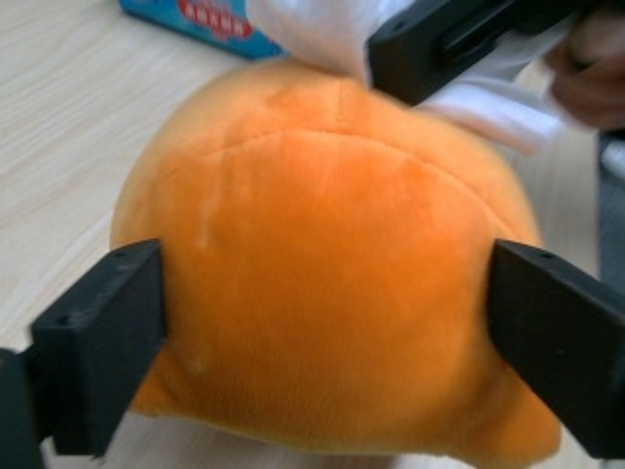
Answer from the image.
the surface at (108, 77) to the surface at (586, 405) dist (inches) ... 11.6
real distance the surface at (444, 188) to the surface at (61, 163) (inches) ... 8.0
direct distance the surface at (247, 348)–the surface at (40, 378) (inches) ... 1.6
